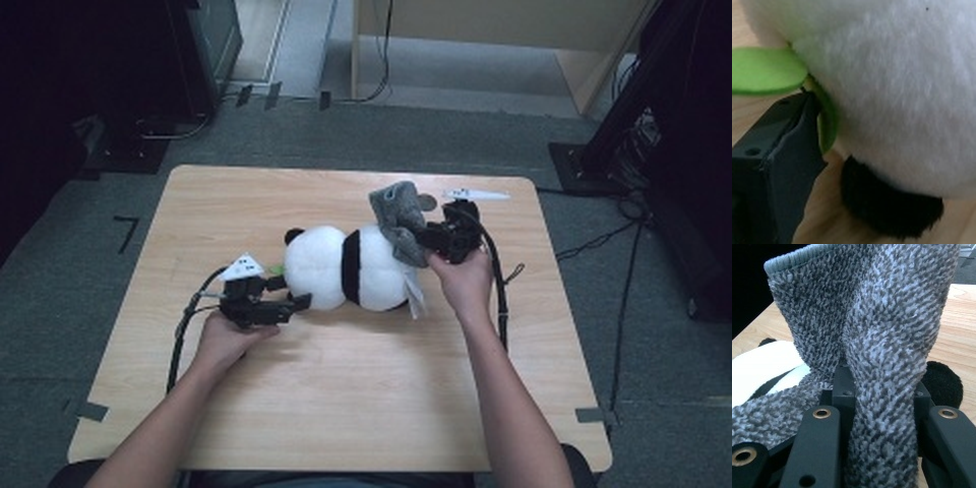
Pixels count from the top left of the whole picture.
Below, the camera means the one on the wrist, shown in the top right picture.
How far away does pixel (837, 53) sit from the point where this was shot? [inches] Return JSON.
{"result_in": 3.8}
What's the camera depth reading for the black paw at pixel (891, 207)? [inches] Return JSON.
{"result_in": 4.9}
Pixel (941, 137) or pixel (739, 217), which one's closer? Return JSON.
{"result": "pixel (739, 217)"}
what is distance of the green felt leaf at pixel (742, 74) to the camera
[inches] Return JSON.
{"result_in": 3.1}
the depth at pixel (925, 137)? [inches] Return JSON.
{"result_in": 3.9}
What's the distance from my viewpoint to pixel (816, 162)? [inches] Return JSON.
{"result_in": 3.8}
